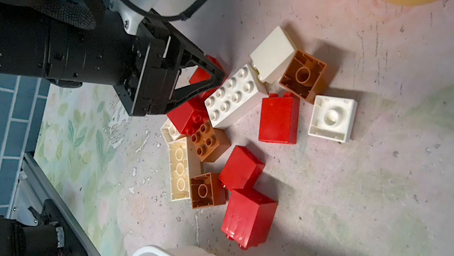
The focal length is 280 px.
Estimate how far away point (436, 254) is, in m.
0.188
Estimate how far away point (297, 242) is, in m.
0.248
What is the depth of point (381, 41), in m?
0.223
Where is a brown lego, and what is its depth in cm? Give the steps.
Pixel: (302, 80)
Edge pixels: (287, 66), (325, 87)
Size in the image = √((325 − 287)² + (87 − 66)²) = 43 px
Actual size ≈ 3.6 cm
Distance = focal length × actual size ÷ size in the image = 280 × 3.6 ÷ 43 = 23.4 cm
